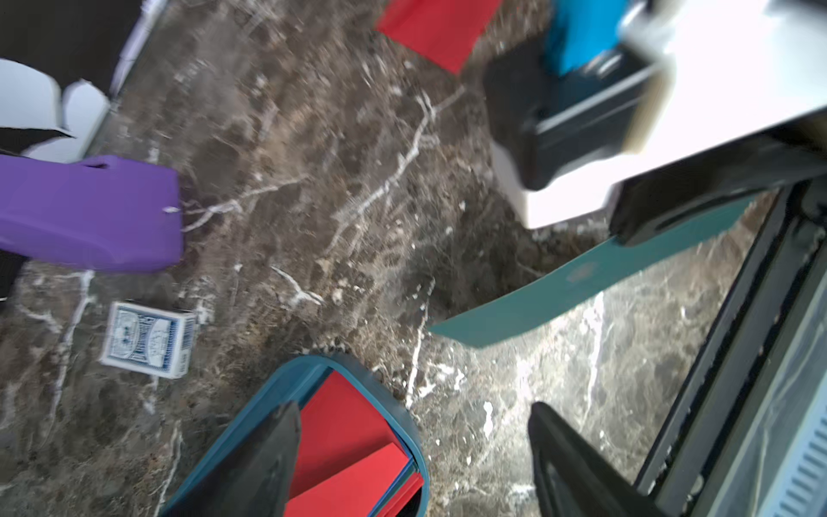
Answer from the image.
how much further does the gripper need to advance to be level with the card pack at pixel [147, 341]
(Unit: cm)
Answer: That'd be 18.0 centimetres.
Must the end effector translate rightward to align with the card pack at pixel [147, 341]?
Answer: No
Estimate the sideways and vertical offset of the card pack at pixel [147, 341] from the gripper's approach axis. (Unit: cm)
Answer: You'd move 28.3 centimetres left and 13.8 centimetres down.
